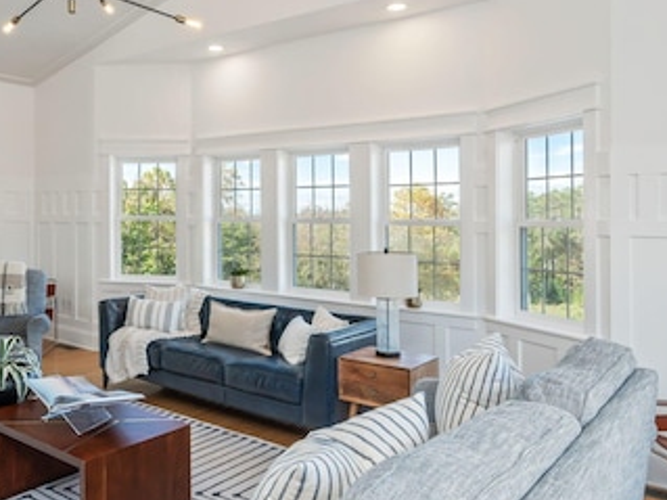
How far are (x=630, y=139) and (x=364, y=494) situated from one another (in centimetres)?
303

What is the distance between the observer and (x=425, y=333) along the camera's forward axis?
15.5 feet

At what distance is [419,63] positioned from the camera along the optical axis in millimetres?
4727

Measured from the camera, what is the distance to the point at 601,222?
3801mm

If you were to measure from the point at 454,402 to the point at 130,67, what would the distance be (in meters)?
4.86

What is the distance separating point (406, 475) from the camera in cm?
123

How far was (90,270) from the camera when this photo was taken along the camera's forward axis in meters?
6.15

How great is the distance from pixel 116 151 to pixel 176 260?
1.24 m

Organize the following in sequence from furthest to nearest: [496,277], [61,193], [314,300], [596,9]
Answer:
[61,193]
[314,300]
[496,277]
[596,9]

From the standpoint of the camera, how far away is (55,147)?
21.0 feet

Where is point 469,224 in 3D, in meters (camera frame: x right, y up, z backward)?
(0.91, 0.18, -4.61)

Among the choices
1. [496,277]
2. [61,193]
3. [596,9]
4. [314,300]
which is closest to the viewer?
[596,9]

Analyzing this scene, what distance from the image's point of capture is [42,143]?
6.56 meters

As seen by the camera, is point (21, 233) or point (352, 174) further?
point (21, 233)

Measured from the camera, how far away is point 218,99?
571cm

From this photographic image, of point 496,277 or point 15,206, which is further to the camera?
point 15,206

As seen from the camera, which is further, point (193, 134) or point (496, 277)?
point (193, 134)

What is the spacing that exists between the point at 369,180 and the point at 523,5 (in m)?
1.58

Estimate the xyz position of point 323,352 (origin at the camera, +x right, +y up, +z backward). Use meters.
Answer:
(-0.09, -0.61, -3.83)

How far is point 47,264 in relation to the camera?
656 cm

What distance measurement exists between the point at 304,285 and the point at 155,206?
1.81 m

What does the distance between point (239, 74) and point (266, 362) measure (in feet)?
9.14

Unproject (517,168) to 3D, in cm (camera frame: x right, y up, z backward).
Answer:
(119, 55, -449)
